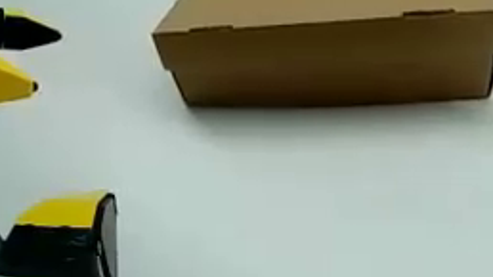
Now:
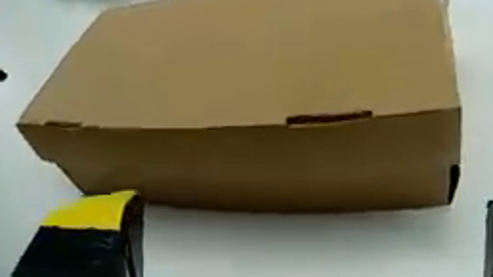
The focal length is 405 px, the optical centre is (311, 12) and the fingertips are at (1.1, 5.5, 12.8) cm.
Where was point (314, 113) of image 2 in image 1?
[416, 11]
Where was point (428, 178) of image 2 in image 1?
[473, 69]
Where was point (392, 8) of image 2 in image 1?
out of view
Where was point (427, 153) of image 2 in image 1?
[477, 46]
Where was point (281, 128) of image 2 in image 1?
[396, 20]
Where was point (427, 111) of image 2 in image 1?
[484, 11]
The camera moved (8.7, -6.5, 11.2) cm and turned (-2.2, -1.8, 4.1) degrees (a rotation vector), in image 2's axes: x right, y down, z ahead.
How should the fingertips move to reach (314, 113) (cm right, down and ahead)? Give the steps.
Match in image 1: (416, 11)
Lens distortion: small
Without the rotation = (416, 11) rotated by (2.2, 1.8, -4.1) degrees = (429, -13)
Disparity in y = -13 - 113 = -126 px
Pixels from centre = -13 - 12 = -25 px
Depth = (focal length * move down - pixels from centre * move ahead) / disparity = (405 * (-6.5) - (-25) * 11.2) / (-126) = (-2632.5 - (-280)) / (-126) = -2352.5 / (-126) = 18.7 cm
Right of the camera = (x - centre x) * depth / focal length = (314 - 311) * 18.7 / 405 = 0.1 cm
Down from the camera = (y - centre y) * depth / focal length = (113 - 12) * 18.7 / 405 = 4.7 cm
Offset = (right, down, depth) - fingertips = (0.1, 4.7, 18.7) - (1.1, 5.5, 12.8) = (-1.0, -0.8, 5.9) cm
Between the fingers? no
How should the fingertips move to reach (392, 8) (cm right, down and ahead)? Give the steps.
Match in image 1: out of view, so can't triangulate
Depth: about 24.3 cm
Right of the camera = (x - centre x) * depth / focal length = (392 - 311) * 24.3 / 405 = 4.9 cm
Down from the camera = (y - centre y) * depth / focal length = (8 - 12) * 24.3 / 405 = -0.2 cm
Offset = (right, down, depth) - fingertips = (4.9, -0.2, 24.3) - (1.1, 5.5, 12.8) = (3.8, -5.7, 11.5) cm
Between the fingers? no
